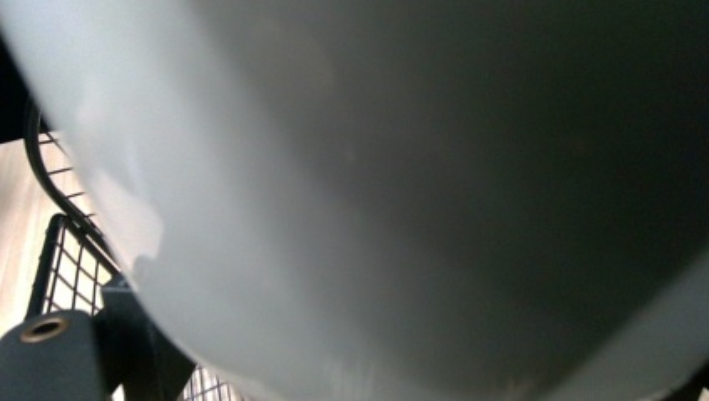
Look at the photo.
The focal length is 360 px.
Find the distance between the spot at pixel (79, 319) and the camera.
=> 6.3 cm, roughly.
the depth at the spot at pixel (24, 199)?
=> Approximately 30.3 cm.
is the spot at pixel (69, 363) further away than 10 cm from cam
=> nope
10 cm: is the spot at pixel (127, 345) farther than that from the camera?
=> nope
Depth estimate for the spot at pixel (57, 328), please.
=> Its depth is about 6.1 cm.
